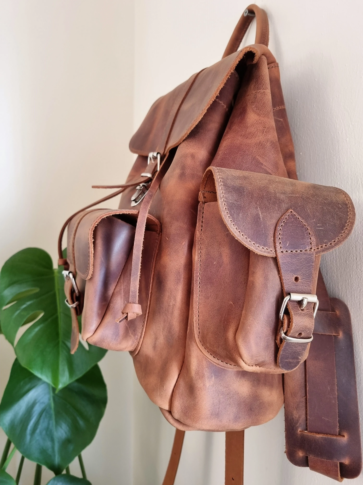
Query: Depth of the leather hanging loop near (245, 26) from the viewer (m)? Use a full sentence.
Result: Looking through the camera, the leather hanging loop near (245, 26) is about 0.554 m away.
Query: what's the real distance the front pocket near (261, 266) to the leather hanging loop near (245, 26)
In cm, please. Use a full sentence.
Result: The real-world distance between the front pocket near (261, 266) and the leather hanging loop near (245, 26) is approximately 33.8 cm.
